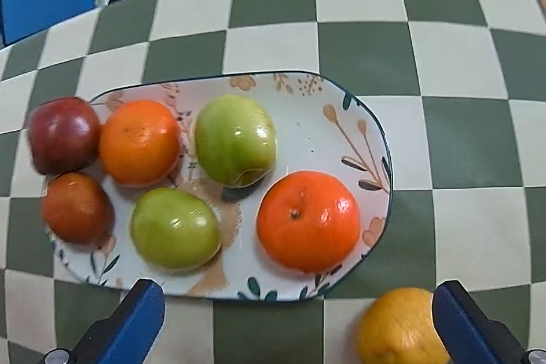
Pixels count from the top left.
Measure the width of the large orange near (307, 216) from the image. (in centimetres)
5.9 cm

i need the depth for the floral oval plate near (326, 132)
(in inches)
9.9 in

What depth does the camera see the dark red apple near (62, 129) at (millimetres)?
210 mm

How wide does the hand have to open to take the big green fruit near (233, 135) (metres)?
0.052 m

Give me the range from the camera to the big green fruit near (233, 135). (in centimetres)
21.0 cm

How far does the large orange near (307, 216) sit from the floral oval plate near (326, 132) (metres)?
0.081 m

